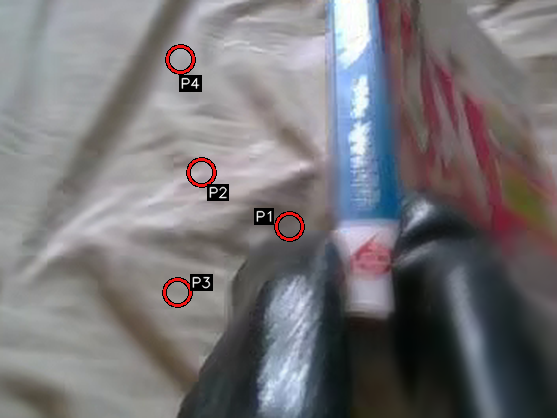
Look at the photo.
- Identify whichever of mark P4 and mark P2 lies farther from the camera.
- mark P4
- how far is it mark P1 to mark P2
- 8.1 cm
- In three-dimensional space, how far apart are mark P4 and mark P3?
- 25.1 cm
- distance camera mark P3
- 35.2 cm
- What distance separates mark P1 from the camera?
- 37.4 cm
